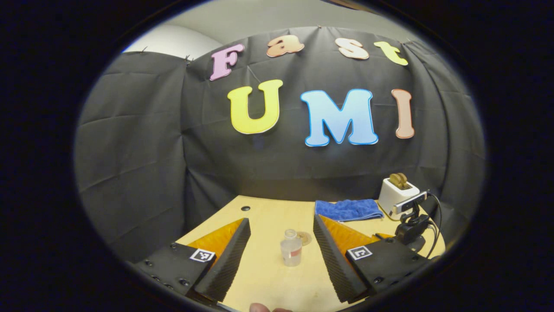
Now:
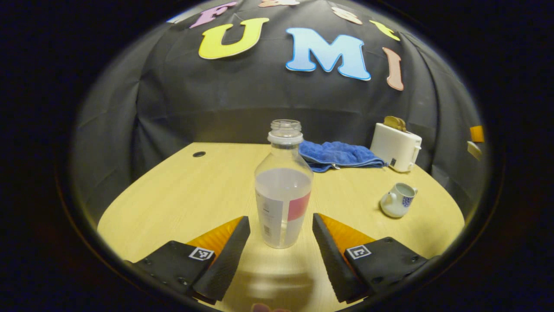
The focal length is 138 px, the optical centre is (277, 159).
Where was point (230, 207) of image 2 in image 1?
[268, 248]
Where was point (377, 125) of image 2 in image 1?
[384, 181]
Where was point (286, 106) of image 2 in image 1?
[308, 176]
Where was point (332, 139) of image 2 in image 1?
[344, 197]
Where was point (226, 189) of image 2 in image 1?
[266, 237]
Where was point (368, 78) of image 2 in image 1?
[376, 140]
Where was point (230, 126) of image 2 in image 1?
[268, 188]
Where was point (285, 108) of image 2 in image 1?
[307, 177]
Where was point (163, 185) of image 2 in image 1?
hidden
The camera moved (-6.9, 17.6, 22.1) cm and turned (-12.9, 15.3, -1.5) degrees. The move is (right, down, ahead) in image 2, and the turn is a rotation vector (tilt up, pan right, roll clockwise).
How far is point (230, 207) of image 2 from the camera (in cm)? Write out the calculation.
Same point in image 1: (268, 248)
Lens distortion: too large to triangulate
Depth by eye ≈ 27.5 cm
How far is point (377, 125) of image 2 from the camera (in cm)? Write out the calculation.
Same point in image 1: (384, 181)
Lens distortion: too large to triangulate
Depth by eye ≈ 50.1 cm
